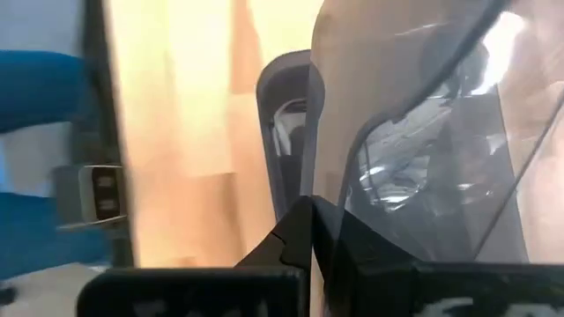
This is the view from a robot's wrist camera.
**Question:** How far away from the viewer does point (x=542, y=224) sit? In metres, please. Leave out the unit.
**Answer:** 0.266

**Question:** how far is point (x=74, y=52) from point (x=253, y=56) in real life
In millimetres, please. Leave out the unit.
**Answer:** 161

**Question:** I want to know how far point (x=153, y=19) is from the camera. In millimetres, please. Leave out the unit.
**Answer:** 259

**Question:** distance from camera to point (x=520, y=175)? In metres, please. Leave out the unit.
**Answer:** 0.267

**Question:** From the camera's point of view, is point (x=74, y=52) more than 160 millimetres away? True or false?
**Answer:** true

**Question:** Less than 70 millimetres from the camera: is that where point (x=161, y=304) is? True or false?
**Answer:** true

